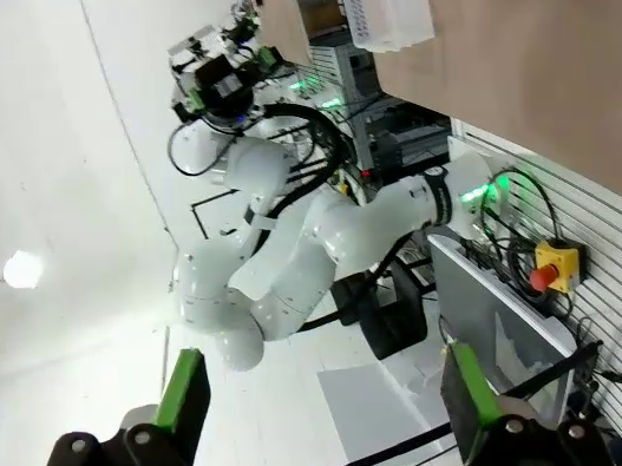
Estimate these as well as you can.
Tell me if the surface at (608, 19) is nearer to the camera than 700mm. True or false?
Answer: True
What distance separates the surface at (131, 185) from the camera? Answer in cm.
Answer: Around 461.5cm.
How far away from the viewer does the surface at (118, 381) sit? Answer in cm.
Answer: 323.8cm.
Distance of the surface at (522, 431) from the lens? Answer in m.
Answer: Roughly 0.093m.
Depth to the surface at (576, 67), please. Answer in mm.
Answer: It's 369mm away.
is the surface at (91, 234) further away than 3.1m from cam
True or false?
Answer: True
